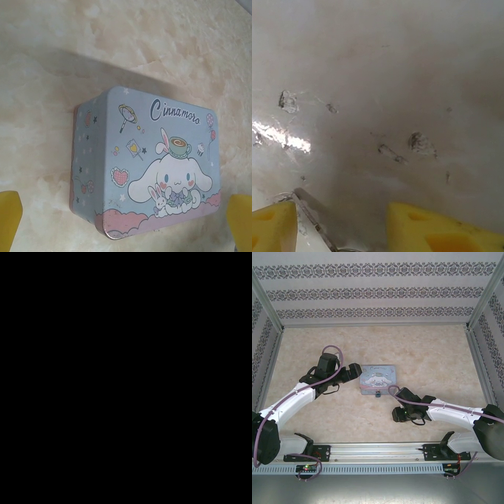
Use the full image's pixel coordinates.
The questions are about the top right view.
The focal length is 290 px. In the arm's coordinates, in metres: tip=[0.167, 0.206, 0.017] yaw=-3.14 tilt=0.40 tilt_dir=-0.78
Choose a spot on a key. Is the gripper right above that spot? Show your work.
Key: at (314, 221)
Where the gripper would land: (349, 202)
Error right in the picture ~ -0.013 m
Error up in the picture ~ -0.010 m
Picture right, in the arm's axes = (cos(yaw), sin(yaw)) = (cos(-3.14), sin(-3.14)) = (-1.000, -0.002)
Picture up, in the arm's axes = (-sin(yaw), cos(yaw)) = (0.002, -1.000)
Move = error right * picture right + error up * picture up = -0.013 * (-1.000, -0.002) + (-0.010) * (0.002, -1.000) = (0.013, 0.010) m
New position = tip + move = (0.167, 0.206) + (0.013, 0.010) = (0.180, 0.216) m
Length of the move = sqrt(0.013**2 + 0.010**2) = 0.016 m
Lined up (within 0.02 m)? 0.016 < 0.02, so yes
